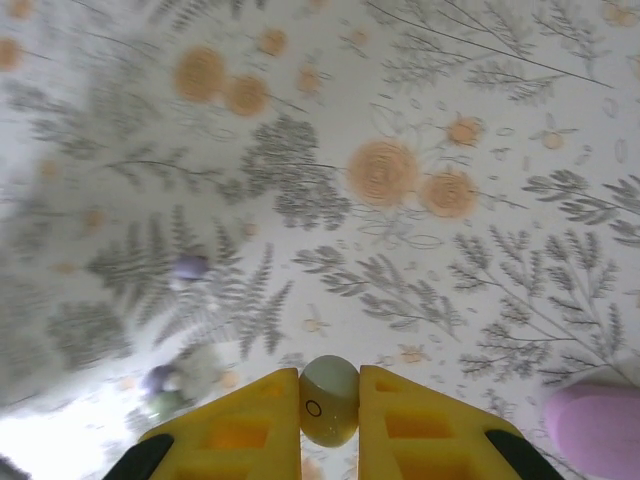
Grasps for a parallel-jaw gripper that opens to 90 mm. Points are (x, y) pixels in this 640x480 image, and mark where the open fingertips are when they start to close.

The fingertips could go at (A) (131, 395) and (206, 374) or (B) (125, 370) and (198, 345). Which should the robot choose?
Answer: A

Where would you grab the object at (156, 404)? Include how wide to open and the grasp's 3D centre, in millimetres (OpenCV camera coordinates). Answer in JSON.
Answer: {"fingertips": [[157, 345], [173, 426]], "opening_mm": 55, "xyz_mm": [-107, 99, 264]}

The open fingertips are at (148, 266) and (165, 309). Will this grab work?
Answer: No

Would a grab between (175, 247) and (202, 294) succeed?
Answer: Yes

